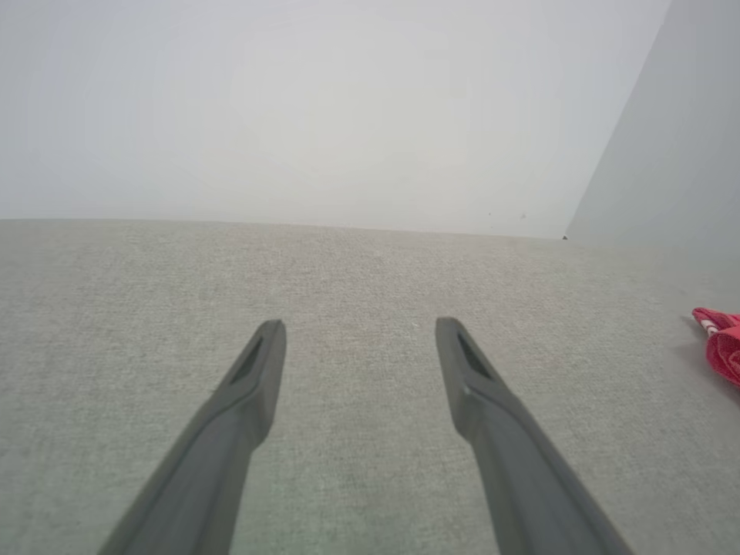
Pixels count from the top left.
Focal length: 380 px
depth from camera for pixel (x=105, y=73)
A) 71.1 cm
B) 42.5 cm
B) 42.5 cm
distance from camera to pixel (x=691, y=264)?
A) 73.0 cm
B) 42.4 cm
B) 42.4 cm
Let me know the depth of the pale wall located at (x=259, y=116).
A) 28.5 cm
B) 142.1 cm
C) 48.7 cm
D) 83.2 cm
C) 48.7 cm
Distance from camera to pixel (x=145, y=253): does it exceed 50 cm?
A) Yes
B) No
B) No
